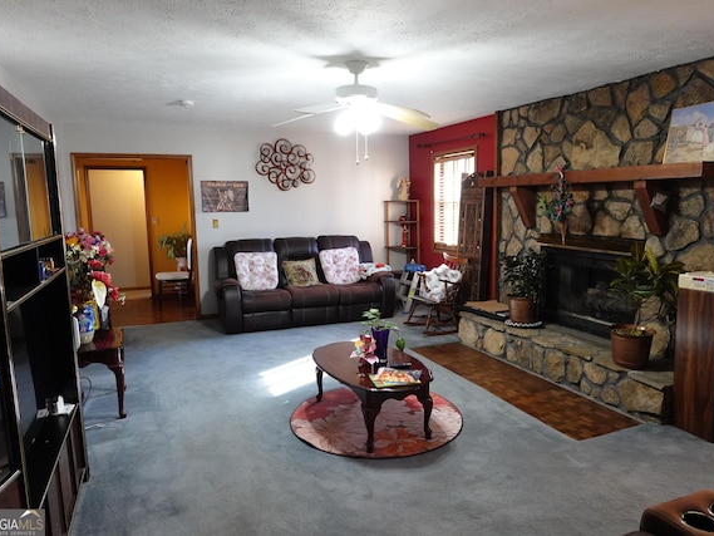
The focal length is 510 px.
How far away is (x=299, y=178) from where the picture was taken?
22.4 feet

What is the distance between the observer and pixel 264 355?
193 inches

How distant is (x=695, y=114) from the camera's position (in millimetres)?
3409

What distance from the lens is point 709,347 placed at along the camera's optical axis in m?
2.98

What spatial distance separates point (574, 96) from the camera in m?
4.42

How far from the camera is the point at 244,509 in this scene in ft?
8.01

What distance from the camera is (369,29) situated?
105 inches

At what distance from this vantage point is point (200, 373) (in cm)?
443

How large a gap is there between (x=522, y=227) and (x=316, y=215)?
2919mm

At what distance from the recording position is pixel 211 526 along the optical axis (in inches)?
91.0

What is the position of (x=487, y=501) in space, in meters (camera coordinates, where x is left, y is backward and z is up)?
(-0.63, -2.46, -1.13)

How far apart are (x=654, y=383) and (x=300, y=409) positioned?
234 centimetres

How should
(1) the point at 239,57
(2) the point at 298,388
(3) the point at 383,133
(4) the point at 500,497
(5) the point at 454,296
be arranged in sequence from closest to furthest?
(4) the point at 500,497 < (1) the point at 239,57 < (2) the point at 298,388 < (5) the point at 454,296 < (3) the point at 383,133

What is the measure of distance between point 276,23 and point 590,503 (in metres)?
2.81

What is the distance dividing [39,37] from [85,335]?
1774mm

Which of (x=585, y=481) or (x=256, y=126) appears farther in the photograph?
(x=256, y=126)

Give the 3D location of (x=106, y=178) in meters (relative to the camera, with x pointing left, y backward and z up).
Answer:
(4.05, -8.33, 1.44)

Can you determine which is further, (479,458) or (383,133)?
(383,133)

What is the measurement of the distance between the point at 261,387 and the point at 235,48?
2462 millimetres

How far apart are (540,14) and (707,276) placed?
1841 mm

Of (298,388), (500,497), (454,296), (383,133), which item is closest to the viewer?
(500,497)

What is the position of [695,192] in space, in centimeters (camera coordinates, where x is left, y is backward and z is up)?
(-234, -349, 52)

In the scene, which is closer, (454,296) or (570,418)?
(570,418)
